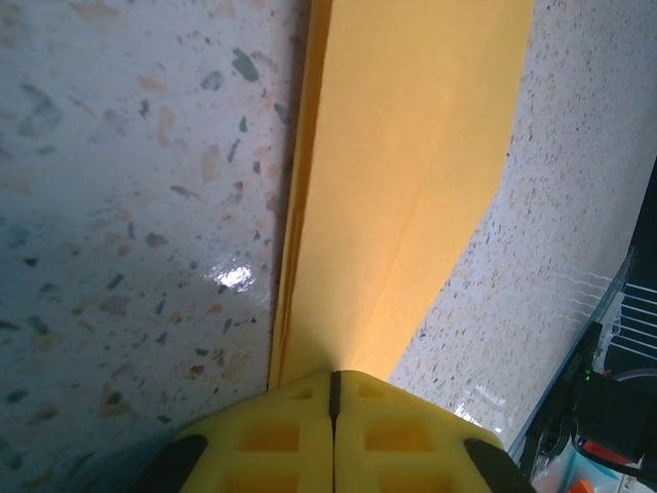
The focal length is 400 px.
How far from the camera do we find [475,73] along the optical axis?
0.349ft

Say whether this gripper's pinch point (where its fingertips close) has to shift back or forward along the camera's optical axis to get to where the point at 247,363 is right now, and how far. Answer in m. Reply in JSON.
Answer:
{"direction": "back", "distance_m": 0.019}

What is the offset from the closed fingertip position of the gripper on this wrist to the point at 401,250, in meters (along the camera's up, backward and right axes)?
(0.033, -0.009, 0.017)

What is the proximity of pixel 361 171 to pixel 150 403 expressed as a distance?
0.183 feet

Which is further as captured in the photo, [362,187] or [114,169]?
[362,187]

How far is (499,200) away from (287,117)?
10.4 centimetres

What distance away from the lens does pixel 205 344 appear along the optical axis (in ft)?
0.216

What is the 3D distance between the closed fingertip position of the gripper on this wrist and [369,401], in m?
0.020

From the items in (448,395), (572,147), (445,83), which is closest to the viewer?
(445,83)

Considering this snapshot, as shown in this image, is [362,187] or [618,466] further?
[618,466]

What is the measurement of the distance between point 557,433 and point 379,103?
0.390 metres

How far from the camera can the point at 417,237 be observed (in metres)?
0.107

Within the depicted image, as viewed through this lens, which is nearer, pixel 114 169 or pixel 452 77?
pixel 114 169

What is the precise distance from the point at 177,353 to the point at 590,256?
352 mm

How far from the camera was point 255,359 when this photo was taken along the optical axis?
0.246 feet

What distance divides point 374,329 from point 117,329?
0.211 feet

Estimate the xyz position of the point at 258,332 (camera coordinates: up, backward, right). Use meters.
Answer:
(-0.016, -0.074, -0.013)

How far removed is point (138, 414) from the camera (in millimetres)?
60

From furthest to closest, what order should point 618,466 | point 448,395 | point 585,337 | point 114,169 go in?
1. point 585,337
2. point 618,466
3. point 448,395
4. point 114,169

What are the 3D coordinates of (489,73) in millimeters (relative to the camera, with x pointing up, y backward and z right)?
(49, -112, 45)

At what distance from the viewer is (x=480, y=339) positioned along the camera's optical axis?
17.1 centimetres

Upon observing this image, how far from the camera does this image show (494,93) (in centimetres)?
11.7

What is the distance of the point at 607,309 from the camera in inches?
20.13

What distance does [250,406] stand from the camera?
7.3 centimetres

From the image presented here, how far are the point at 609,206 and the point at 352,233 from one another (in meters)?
0.332

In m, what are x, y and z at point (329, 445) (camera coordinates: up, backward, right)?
(-0.031, -0.061, 0.000)

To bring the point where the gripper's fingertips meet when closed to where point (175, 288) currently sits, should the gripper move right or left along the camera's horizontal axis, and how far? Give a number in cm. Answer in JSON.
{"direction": "left", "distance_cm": 2.4}
